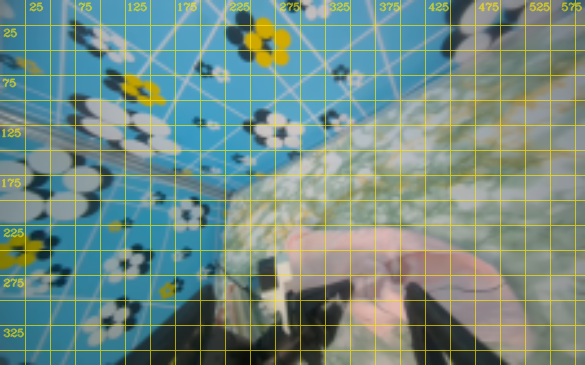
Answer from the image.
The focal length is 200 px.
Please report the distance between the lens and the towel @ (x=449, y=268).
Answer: The depth is 11.4 inches.
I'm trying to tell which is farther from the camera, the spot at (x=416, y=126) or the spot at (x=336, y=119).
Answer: That's the spot at (x=336, y=119).
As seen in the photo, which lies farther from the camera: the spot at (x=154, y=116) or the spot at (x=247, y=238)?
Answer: The spot at (x=247, y=238) is further.
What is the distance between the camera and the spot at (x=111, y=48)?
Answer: I'd say 15.4 inches.
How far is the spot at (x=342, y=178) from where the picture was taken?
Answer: About 18.8 inches from the camera.
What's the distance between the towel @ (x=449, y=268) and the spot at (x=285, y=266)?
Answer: My estimate is 9.1 inches.
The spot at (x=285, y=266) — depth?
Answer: Estimated at 10.7 inches.
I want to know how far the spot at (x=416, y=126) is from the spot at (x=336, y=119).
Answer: Approximately 8.1 inches.
